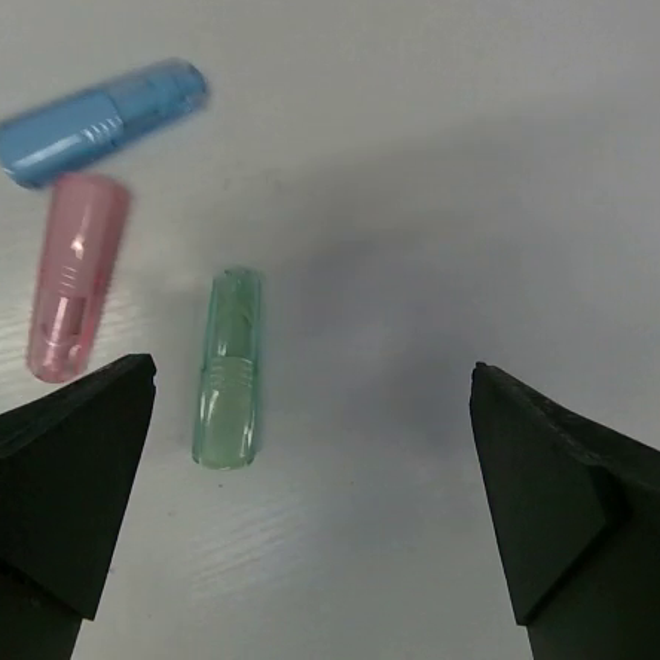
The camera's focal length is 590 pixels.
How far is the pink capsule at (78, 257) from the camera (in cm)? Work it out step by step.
Physical size ≈ 8.6 cm
Edge pixels: (52, 381), (96, 174)
Apparent size = sqrt((96 - 52)^2 + (381 - 174)^2) = 212 px
Depth = focal length * physical size / apparent size = 590 * 8.6 / 212 = 23.9 cm
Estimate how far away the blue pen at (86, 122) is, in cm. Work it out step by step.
Physical size ≈ 8.5 cm
Edge pixels: (1, 163), (196, 70)
Apparent size = sqrt((196 - 1)^2 + (163 - 70)^2) = 216 px
Depth = focal length * physical size / apparent size = 590 * 8.5 / 216 = 23.2 cm
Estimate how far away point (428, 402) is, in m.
0.276
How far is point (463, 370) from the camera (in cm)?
27.8
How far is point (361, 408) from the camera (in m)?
0.270
